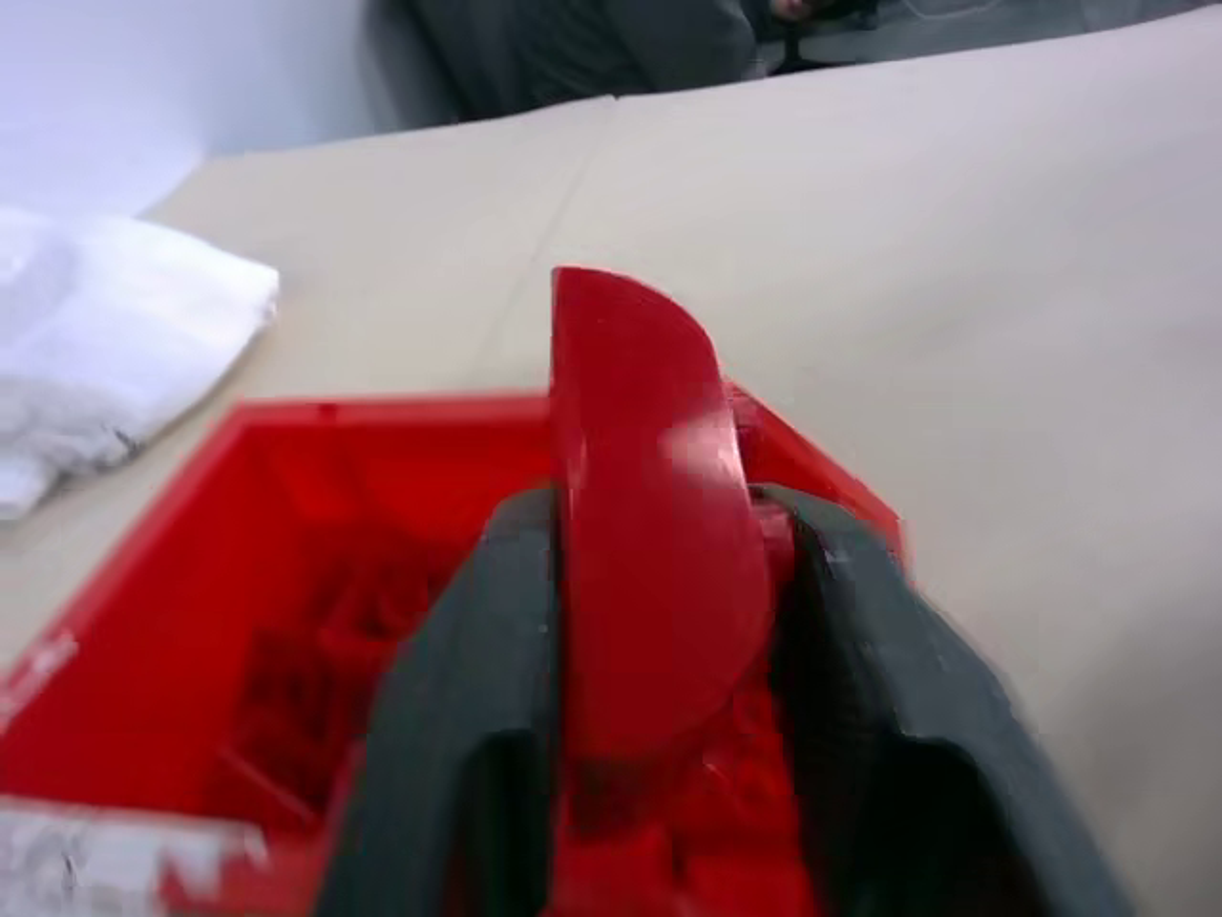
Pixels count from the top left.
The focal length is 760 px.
1. If you stretched a string from the red blocks straight to the red half-round block, how long would it be?
1. 174mm
2. 64mm
3. 106mm
4. 287mm
1. 174mm
2. In this picture, how far from the camera is the red blocks?
1. 54mm
2. 105mm
3. 206mm
4. 28mm
3. 206mm
3. Estimate the red half-round block's real width, not how big it looks in the image.
19mm
